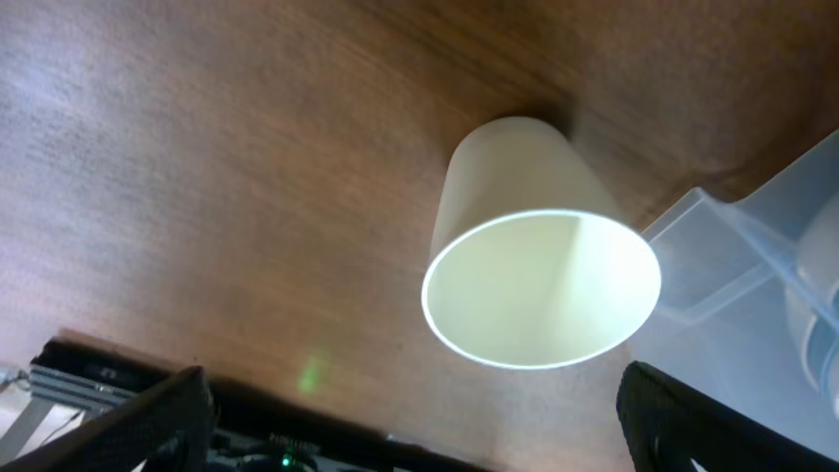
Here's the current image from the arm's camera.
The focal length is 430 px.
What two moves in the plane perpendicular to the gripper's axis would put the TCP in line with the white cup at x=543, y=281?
right: 2.2 in and down: 1.2 in
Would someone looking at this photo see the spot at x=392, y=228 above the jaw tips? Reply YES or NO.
YES
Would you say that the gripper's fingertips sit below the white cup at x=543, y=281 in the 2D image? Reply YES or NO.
YES
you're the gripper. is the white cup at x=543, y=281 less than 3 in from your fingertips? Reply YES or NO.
NO
